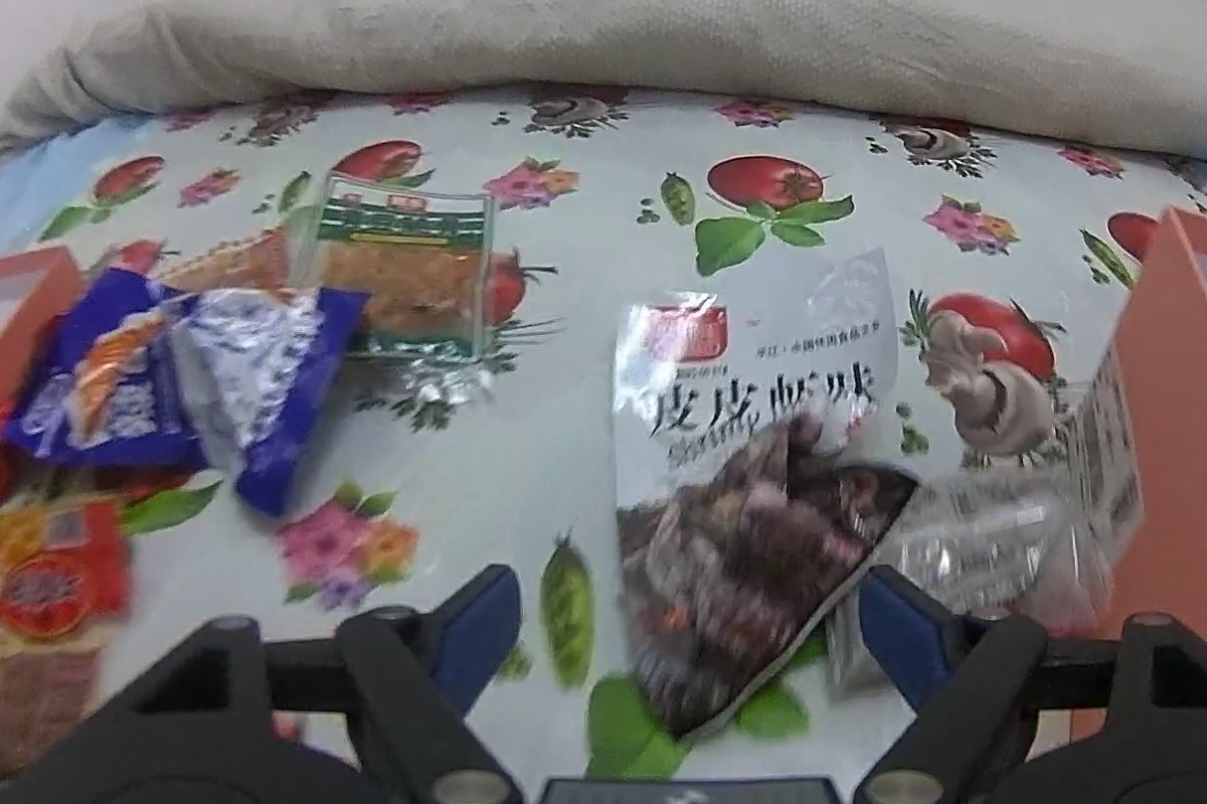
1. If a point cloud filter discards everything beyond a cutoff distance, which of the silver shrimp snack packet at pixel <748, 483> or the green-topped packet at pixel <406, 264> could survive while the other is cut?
the silver shrimp snack packet
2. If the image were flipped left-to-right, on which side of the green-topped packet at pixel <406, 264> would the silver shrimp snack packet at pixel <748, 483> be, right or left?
left
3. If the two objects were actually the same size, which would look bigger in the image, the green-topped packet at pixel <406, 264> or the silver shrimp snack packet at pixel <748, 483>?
the silver shrimp snack packet
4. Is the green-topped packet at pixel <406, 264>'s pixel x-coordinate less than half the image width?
yes
